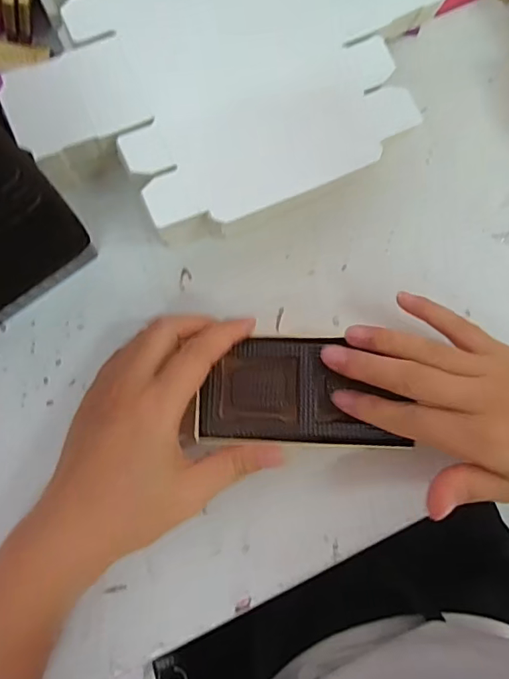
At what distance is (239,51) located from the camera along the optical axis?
10.64 inches

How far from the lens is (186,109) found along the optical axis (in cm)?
26.7

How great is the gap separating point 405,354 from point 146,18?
22.9 centimetres

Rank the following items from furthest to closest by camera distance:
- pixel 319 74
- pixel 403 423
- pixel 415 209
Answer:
pixel 415 209
pixel 319 74
pixel 403 423

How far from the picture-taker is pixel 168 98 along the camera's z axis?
0.876 feet

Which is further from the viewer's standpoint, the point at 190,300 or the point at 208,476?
the point at 190,300

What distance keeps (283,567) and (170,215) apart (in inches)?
7.88

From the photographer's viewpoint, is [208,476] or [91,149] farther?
[91,149]

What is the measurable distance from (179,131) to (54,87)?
0.07 metres

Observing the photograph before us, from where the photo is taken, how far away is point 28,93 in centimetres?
26.5

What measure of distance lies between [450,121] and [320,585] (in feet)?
1.17

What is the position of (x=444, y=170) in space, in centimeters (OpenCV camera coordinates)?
(12.2, -10.9, 30.5)

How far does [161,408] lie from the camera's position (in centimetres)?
23.0

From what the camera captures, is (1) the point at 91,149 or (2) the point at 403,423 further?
(1) the point at 91,149

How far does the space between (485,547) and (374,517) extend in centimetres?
24.6

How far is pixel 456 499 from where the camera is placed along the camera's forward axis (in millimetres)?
229

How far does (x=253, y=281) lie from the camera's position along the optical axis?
0.30m

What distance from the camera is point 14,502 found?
281 mm

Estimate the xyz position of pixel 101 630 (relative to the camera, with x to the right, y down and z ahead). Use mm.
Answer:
(-80, 152, 273)

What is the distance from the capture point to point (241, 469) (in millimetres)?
251

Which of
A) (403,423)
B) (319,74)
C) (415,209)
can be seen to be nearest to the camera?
(403,423)

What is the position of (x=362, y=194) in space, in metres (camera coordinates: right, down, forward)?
(0.068, -0.091, 0.302)

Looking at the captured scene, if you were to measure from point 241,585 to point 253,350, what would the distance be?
0.423 ft
